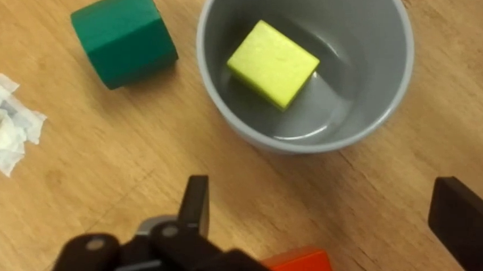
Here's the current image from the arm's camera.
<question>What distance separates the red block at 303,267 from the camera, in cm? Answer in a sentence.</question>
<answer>The estimated depth of the red block at 303,267 from the camera is 17.7 cm.</answer>
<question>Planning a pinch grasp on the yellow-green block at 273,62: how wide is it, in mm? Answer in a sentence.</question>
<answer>From the image, the width of the yellow-green block at 273,62 is estimated at 34 mm.</answer>
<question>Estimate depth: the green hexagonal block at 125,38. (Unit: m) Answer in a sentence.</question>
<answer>In camera coordinates, the green hexagonal block at 125,38 has a depth of 0.183 m.</answer>
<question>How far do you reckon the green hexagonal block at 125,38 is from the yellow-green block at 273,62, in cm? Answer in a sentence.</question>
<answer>Measured in 3D, the distance from the green hexagonal block at 125,38 to the yellow-green block at 273,62 is 6.6 cm.</answer>
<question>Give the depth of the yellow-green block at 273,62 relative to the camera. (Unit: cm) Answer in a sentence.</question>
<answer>From the viewpoint of this photo, the yellow-green block at 273,62 is 18.8 cm away.</answer>
